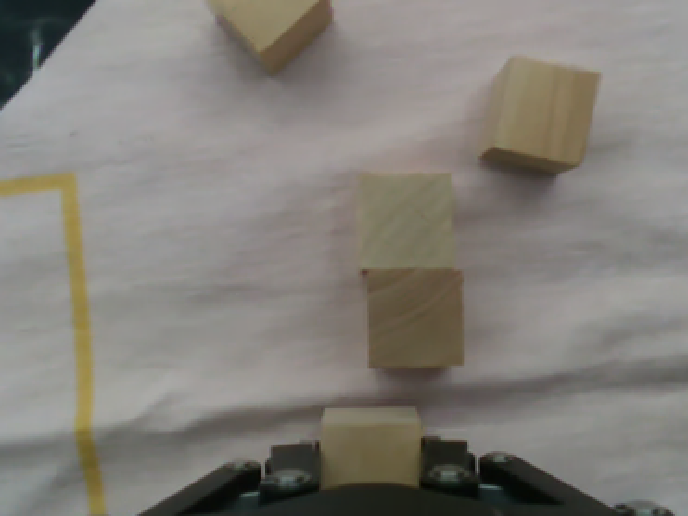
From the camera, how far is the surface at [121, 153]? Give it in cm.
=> roughly 29.2 cm
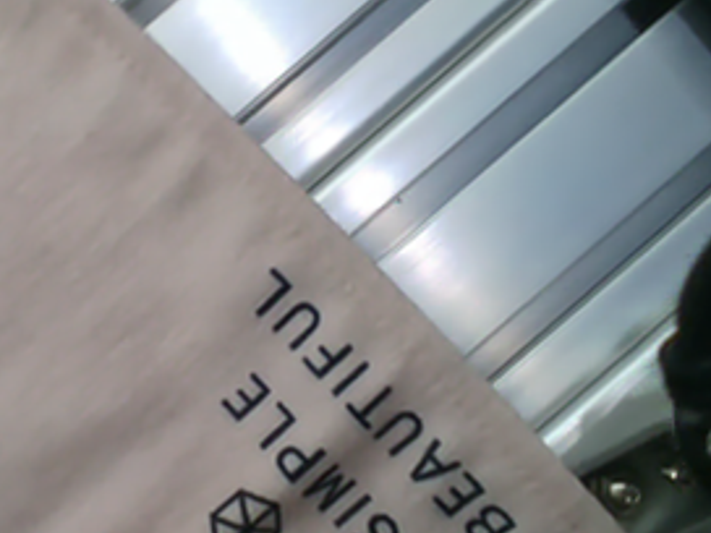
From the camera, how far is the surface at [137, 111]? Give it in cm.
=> roughly 27.4 cm
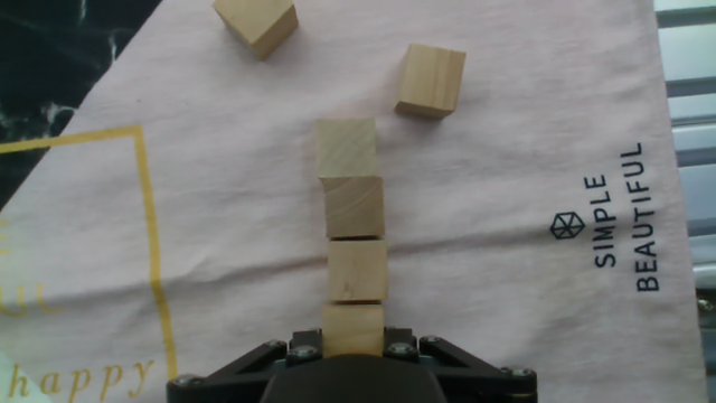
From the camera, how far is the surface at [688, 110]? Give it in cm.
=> roughly 28.8 cm
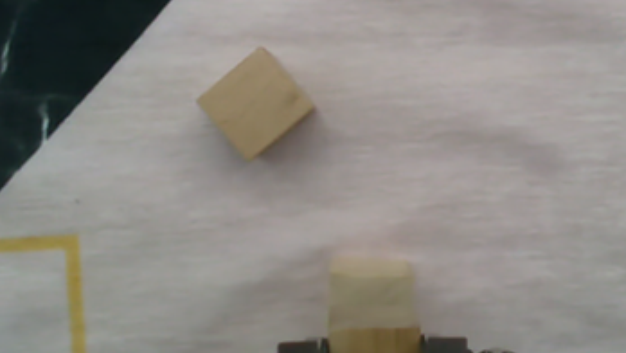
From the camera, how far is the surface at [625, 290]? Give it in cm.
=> roughly 31.3 cm
